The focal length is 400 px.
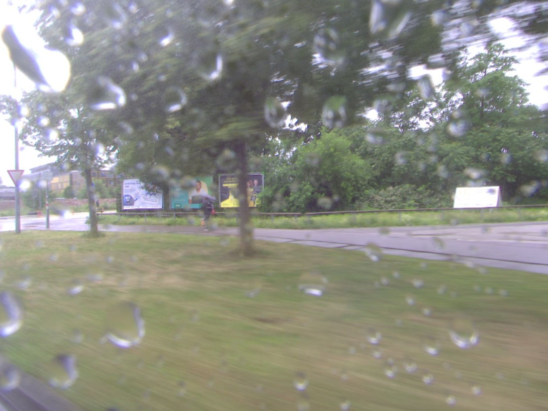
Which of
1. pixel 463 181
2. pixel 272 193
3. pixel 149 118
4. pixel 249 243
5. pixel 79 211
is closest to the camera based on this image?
pixel 149 118

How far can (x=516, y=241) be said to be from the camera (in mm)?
12383

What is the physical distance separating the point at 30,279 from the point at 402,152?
3014cm

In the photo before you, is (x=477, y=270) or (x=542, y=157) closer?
(x=477, y=270)

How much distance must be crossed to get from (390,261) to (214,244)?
643 centimetres

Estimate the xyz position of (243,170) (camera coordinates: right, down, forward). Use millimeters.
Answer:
(-801, -925, 11085)

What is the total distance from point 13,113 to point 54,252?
7.32 metres

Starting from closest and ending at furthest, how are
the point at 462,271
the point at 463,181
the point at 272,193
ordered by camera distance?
the point at 462,271 → the point at 272,193 → the point at 463,181

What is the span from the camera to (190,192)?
111ft

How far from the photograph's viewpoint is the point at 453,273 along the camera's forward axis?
26.3ft

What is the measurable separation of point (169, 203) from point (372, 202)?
16939 mm

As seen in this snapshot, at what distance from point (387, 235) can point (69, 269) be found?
1080cm

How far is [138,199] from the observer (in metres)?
34.9

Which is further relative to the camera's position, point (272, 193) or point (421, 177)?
point (421, 177)

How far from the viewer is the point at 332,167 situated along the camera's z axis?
29964mm

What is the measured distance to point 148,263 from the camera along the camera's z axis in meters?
10.00

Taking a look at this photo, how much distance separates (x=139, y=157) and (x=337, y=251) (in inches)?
229

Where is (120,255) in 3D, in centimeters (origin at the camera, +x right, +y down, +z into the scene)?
(-423, 132, 1149)

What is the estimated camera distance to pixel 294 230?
1866 centimetres

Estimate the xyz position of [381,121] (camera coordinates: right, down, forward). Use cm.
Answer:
(1036, -774, 3830)

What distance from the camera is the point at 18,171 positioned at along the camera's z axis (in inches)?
794

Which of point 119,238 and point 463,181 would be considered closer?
point 119,238

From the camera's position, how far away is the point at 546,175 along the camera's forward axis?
34.2 meters
